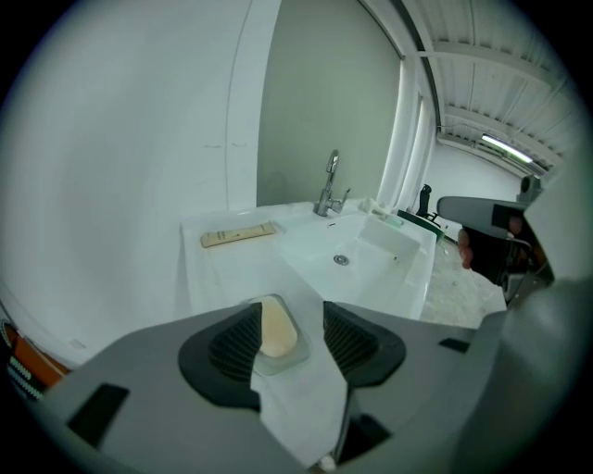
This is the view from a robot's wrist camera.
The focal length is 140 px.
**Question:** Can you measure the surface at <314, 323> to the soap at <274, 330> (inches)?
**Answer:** 2.7 inches

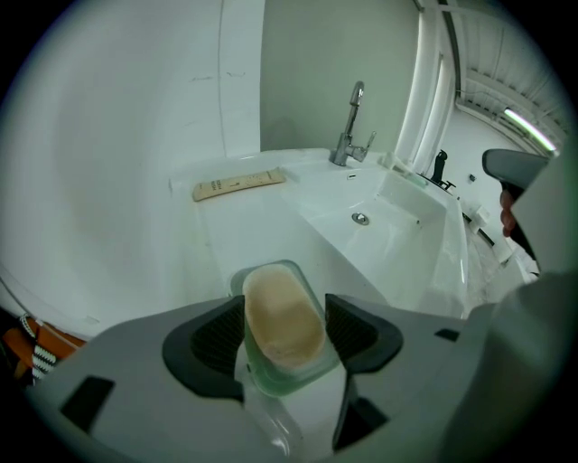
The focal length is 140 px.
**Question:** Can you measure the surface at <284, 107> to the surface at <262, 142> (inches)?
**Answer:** 6.7 inches

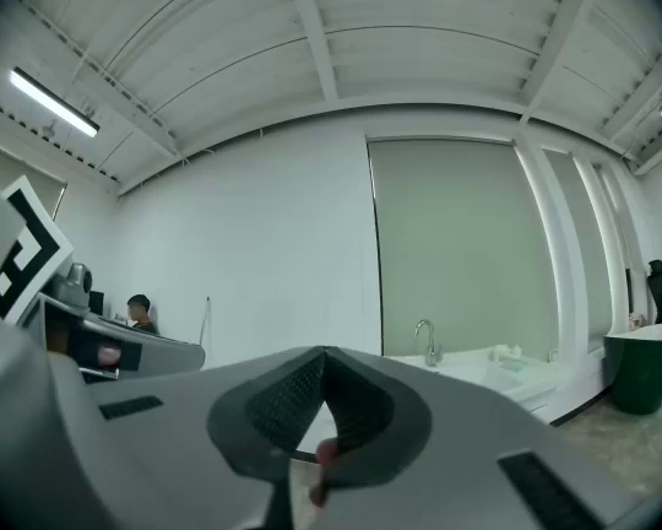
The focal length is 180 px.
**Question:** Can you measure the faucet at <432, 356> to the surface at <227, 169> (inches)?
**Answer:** 84.0 inches

